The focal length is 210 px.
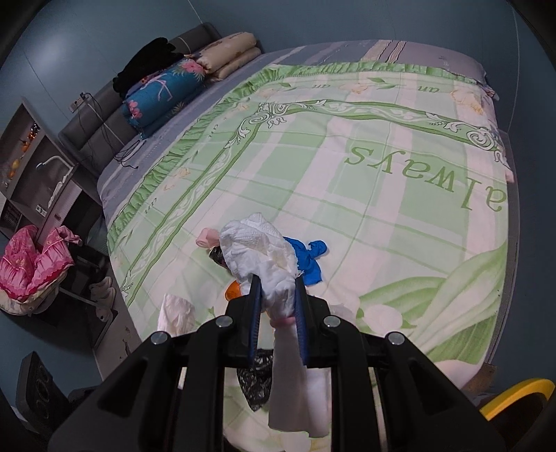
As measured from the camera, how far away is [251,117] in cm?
64.8

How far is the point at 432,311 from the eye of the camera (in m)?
0.203

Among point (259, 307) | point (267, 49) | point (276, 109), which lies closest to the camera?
point (259, 307)

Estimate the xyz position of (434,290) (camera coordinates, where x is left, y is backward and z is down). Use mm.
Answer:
(-205, -214, 85)

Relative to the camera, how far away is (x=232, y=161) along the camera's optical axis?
1.803 feet

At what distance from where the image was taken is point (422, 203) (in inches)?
11.09

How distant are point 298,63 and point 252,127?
0.695 m

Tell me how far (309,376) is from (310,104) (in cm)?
64.1

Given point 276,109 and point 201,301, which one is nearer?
point 201,301

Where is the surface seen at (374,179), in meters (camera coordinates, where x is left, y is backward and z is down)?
(-0.171, -0.343, -0.082)

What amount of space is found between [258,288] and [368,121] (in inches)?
18.44

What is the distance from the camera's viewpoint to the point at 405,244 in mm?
266

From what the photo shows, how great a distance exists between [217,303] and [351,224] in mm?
253

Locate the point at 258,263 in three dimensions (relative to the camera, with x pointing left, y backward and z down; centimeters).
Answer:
(1.1, -11.8, 2.1)

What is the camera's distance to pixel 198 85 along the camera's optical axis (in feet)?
4.014

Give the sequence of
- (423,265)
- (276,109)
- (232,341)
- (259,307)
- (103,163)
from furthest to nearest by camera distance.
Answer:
(103,163) → (276,109) → (423,265) → (259,307) → (232,341)

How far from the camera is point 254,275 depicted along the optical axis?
11.6cm

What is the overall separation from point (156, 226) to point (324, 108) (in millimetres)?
568

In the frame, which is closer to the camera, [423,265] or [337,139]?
[423,265]

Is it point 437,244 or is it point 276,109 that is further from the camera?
point 276,109

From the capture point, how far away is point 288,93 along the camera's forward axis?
2.181ft

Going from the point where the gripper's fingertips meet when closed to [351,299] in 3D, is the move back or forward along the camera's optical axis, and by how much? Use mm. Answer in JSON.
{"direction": "forward", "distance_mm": 131}

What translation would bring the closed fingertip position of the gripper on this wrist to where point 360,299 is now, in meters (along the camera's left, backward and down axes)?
(-0.108, -0.125, 0.060)

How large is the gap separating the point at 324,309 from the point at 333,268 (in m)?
0.214

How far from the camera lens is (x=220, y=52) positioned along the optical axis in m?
1.206

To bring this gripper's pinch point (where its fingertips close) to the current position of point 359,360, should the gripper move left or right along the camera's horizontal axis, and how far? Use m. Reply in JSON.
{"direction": "right", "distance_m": 0.026}

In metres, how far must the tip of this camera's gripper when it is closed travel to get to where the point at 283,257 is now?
0.017
